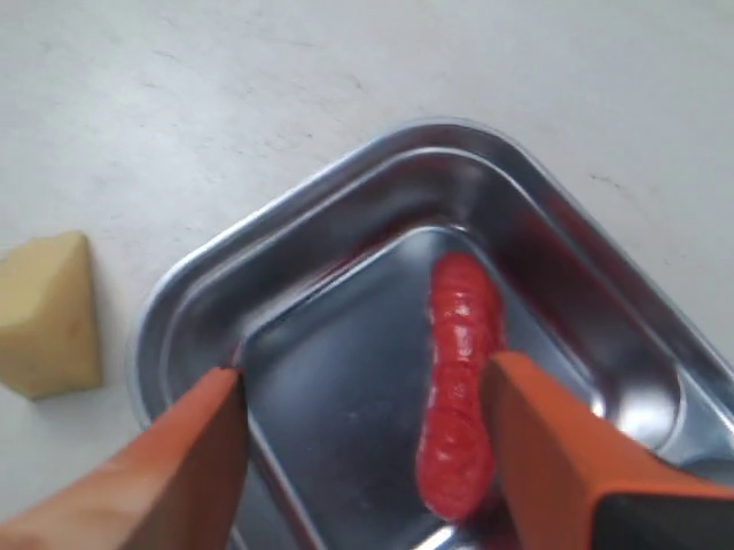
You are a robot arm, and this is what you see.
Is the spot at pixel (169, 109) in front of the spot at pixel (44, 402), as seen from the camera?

no

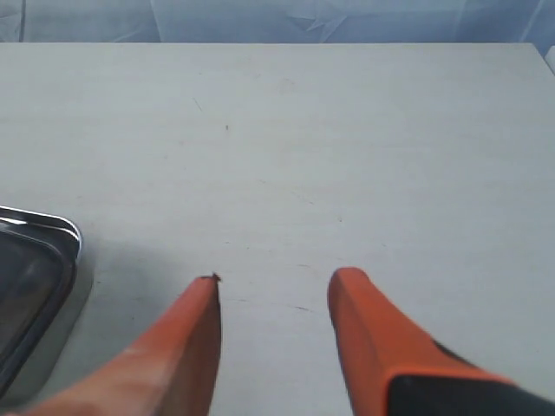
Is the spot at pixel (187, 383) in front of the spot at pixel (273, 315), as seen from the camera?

yes

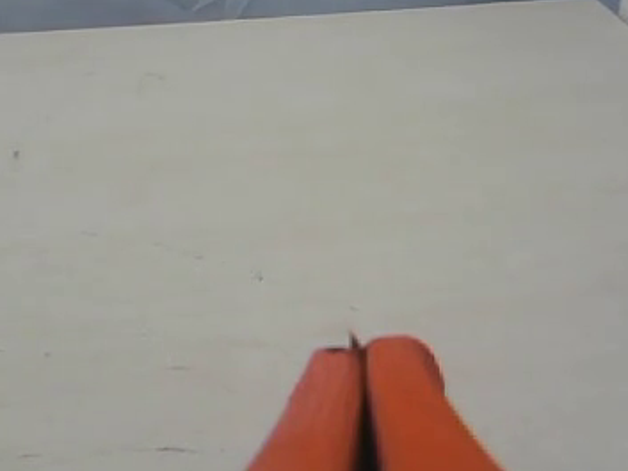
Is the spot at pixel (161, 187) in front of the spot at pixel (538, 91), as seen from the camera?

yes

